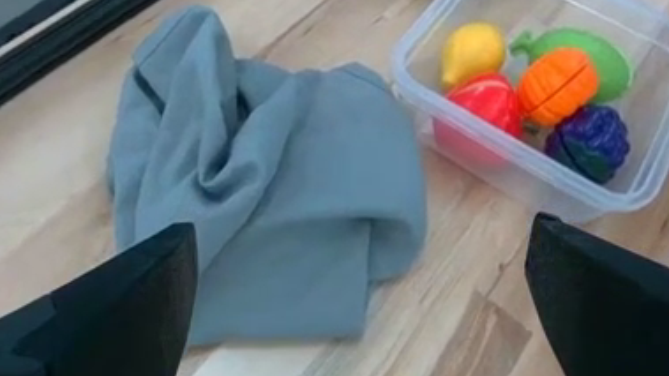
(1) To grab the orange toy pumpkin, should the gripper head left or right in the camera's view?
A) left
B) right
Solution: B
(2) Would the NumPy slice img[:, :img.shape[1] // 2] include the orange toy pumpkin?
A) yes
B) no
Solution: B
